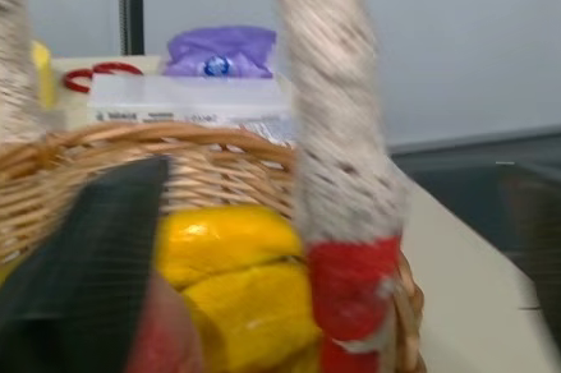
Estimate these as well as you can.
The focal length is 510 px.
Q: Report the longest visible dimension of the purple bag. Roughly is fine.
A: 114 mm
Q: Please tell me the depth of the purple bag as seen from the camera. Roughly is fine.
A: 571 mm
